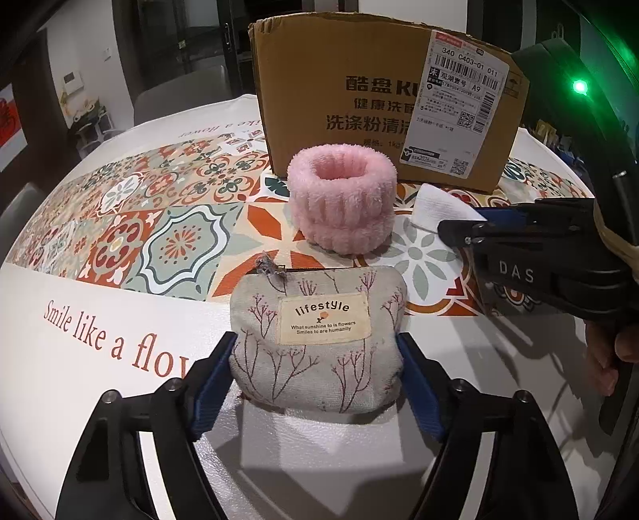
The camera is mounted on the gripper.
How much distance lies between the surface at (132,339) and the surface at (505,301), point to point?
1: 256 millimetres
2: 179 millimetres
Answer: 1
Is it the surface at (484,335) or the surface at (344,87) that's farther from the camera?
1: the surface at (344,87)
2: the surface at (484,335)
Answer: 1
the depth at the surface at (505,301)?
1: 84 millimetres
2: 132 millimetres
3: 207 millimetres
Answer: 2
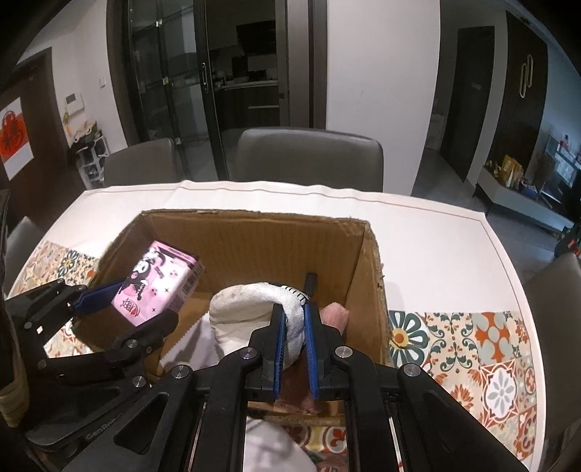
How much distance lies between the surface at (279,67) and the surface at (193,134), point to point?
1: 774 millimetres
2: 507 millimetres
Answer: 1
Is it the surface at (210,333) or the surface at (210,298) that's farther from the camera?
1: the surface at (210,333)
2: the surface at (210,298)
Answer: 2
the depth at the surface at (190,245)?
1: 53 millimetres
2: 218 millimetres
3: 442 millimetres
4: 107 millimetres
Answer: 2
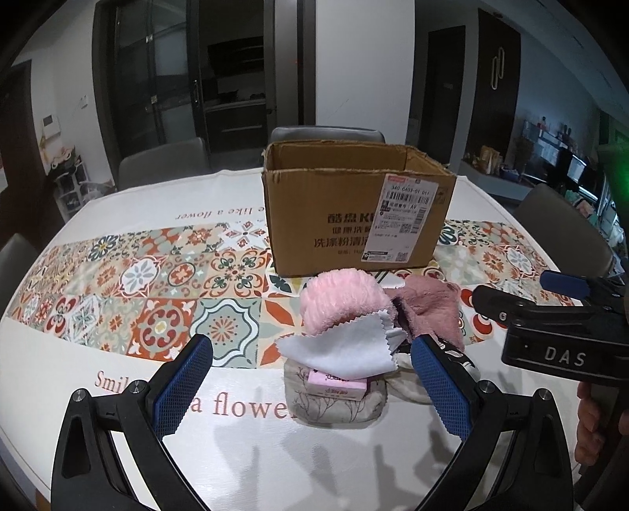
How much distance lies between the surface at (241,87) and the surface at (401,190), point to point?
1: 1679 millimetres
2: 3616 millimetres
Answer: 2
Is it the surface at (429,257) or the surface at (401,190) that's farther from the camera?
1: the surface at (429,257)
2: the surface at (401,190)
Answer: 1
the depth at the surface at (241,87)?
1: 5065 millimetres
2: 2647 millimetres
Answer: 2
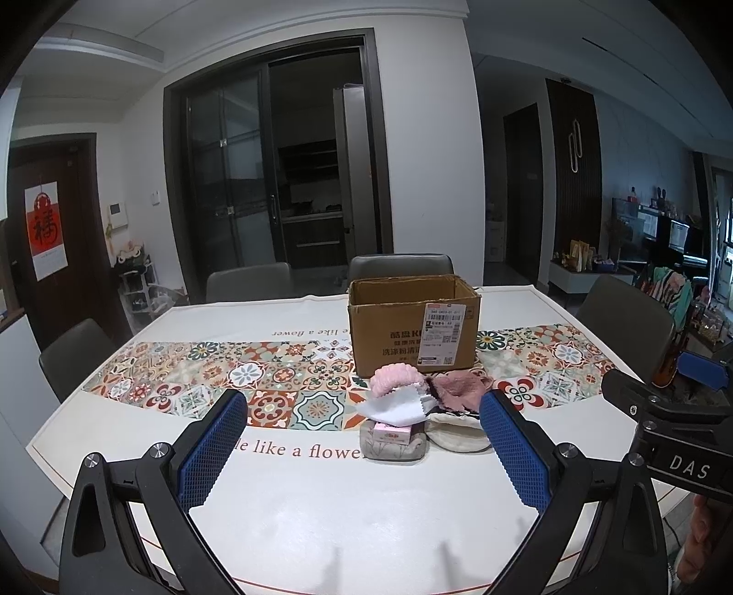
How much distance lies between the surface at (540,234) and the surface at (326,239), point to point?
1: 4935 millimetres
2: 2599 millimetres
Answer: 2
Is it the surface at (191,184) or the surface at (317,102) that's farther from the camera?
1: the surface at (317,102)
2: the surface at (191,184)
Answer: 1
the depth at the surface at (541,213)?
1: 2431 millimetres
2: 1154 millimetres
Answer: 1
